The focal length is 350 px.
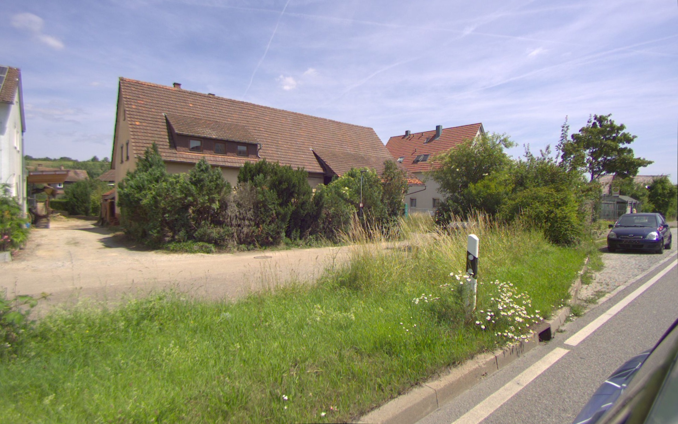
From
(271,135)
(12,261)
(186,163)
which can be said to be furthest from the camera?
(271,135)

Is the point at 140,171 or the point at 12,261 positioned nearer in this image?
the point at 12,261

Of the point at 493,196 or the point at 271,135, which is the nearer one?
the point at 493,196

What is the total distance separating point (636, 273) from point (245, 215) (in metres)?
13.9

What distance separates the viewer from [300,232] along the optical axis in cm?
1865

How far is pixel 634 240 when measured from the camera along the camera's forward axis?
13.2 m

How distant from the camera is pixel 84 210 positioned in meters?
46.0

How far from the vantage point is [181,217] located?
15413 millimetres

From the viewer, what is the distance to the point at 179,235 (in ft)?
49.0

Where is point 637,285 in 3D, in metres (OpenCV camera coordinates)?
(6.23, 1.53, 7.21)

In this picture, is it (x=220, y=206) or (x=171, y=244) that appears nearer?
(x=171, y=244)

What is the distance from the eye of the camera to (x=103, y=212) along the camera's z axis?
35801 millimetres

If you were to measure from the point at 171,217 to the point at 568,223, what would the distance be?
49.3 ft

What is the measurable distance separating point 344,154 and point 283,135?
5.98 meters

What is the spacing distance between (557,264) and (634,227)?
8746 mm

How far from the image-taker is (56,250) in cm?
1529

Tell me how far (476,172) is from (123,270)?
15444mm

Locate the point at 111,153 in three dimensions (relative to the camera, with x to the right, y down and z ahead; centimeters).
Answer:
(-1796, -418, 2817)

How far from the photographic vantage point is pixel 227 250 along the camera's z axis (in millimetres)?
15649

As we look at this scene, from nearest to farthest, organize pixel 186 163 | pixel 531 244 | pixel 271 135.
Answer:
pixel 531 244
pixel 186 163
pixel 271 135

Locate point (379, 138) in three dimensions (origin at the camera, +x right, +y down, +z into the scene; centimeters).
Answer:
(504, -747, 3920)

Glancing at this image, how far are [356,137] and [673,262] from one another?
28.8m

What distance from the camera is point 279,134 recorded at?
97.3 ft
